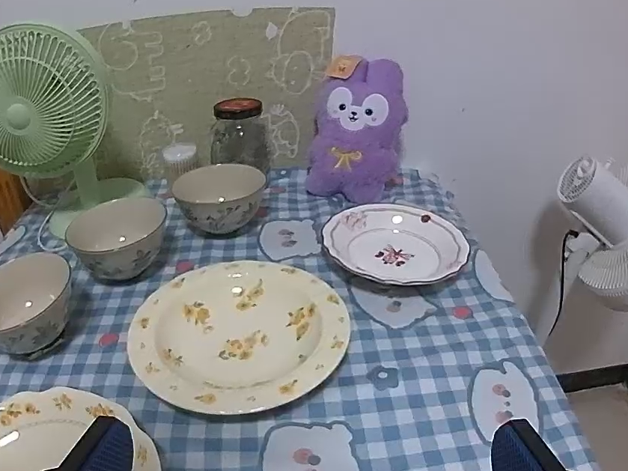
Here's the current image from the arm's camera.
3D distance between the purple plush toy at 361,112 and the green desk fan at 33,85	437 mm
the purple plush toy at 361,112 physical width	125 mm
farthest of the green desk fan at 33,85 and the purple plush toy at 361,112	the purple plush toy
